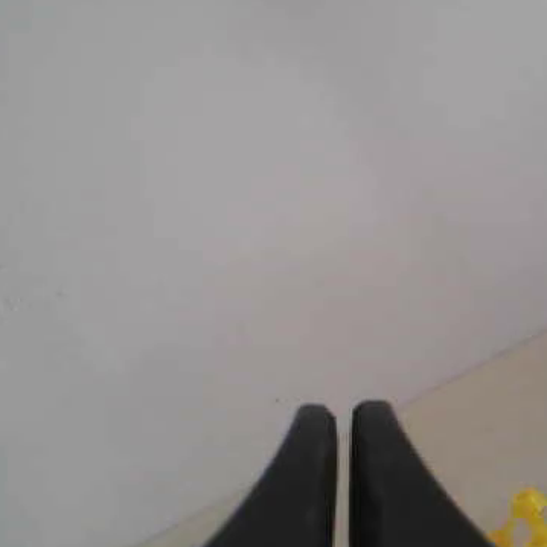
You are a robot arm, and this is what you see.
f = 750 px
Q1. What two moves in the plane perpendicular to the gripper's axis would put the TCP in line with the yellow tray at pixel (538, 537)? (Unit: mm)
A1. Right 102 millimeters, then down 203 millimeters.

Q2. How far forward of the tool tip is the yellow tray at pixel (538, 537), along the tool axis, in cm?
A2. 21.3 centimeters.

